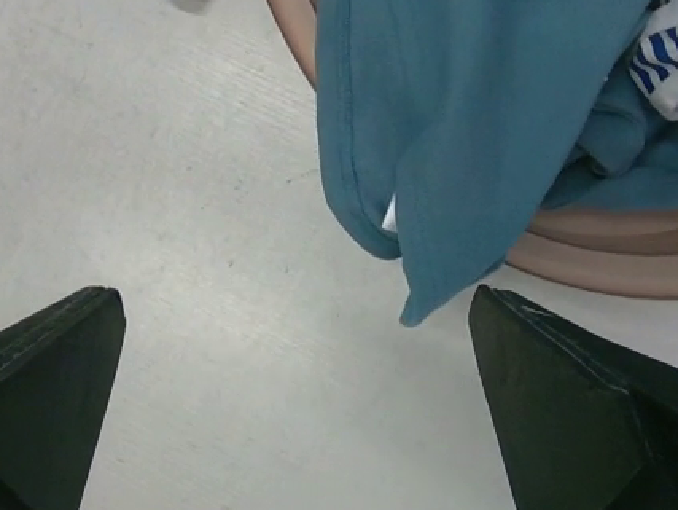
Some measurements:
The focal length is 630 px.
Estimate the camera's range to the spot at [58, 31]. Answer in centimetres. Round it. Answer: 43 centimetres
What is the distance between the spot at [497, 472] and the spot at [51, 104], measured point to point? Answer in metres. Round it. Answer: 0.39 metres
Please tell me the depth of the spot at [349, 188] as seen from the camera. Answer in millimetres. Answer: 290 millimetres
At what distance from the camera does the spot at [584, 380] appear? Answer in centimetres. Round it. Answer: 10 centimetres
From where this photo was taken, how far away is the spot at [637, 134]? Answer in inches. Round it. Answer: 13 inches
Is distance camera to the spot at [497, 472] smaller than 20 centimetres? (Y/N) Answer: N
